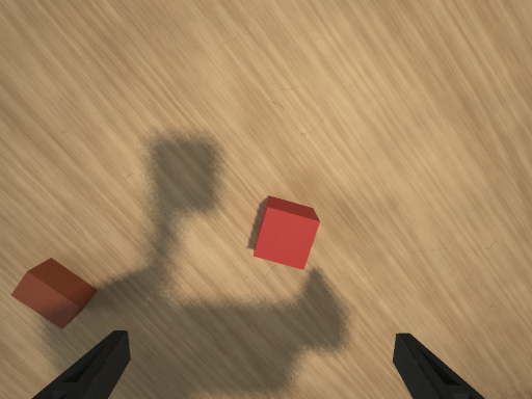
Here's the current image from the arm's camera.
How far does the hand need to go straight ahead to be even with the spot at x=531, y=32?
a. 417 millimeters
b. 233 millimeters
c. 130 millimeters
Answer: c
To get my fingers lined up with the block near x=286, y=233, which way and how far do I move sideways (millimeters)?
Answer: 16 millimeters to the right
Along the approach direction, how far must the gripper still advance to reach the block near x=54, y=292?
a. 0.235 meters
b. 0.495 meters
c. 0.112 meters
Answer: c
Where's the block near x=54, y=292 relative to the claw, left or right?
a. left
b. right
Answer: a
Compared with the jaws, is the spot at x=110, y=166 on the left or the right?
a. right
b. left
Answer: b
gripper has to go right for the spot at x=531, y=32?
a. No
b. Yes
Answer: b
